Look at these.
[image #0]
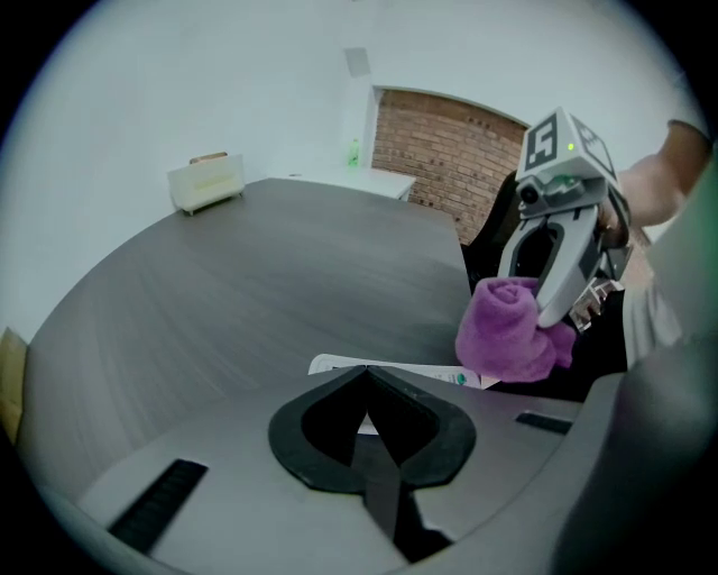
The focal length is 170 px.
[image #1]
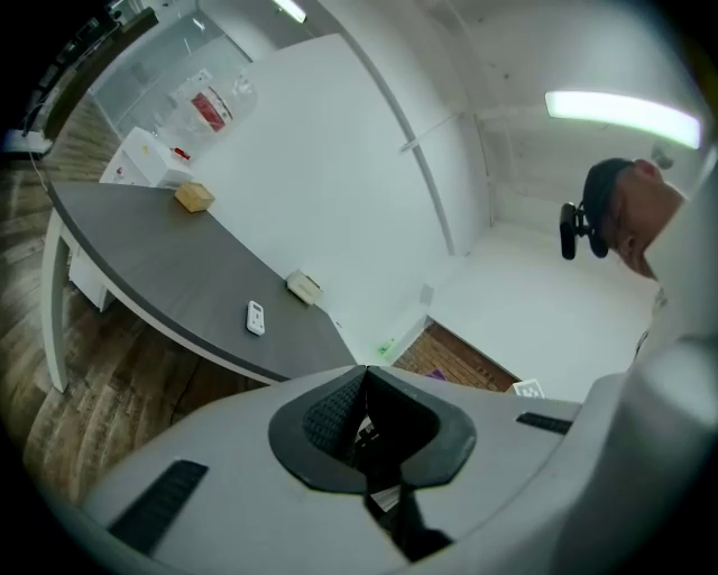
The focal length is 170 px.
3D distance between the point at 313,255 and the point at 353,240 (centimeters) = 30.2
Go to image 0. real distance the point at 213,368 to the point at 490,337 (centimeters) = 21.0
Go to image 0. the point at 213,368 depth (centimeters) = 10.7
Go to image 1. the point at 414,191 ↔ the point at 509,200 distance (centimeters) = 143.6
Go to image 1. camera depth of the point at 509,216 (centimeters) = 168.2
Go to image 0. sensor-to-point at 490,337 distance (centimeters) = 8.9
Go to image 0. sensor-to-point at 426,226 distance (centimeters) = 38.7
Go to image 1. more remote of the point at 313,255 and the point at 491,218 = point at 491,218
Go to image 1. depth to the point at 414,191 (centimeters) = 124.1
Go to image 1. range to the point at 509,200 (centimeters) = 155.2
